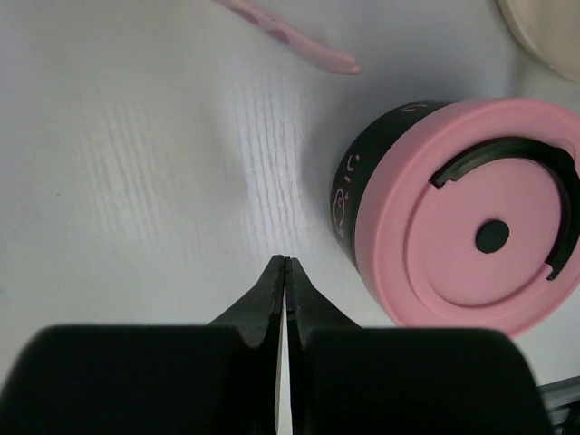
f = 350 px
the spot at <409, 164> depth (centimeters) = 13.9
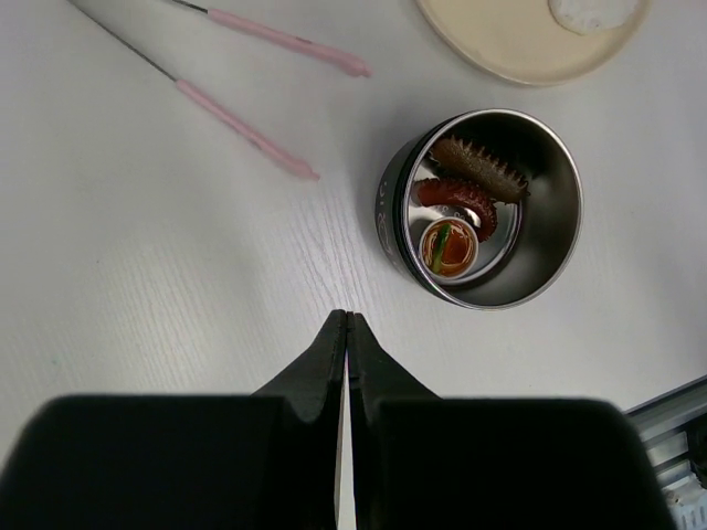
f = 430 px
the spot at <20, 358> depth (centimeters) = 25.6
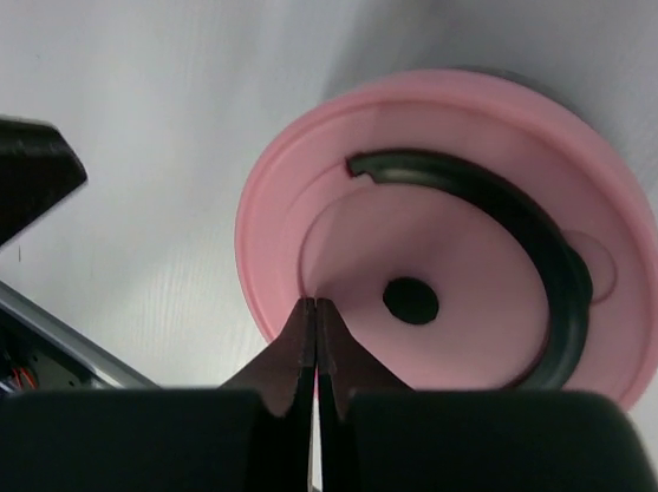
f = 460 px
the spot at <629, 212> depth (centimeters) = 10.1
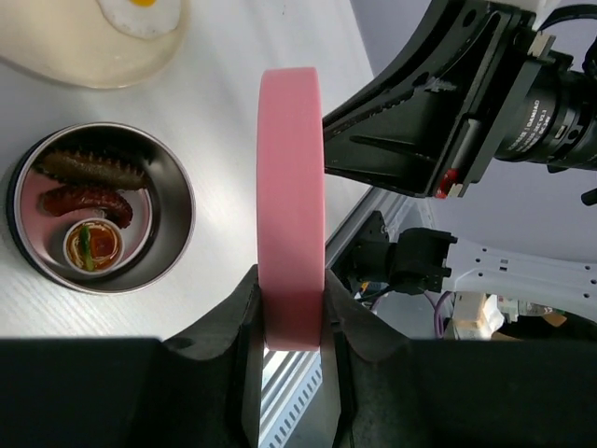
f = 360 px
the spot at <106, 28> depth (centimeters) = 29.2
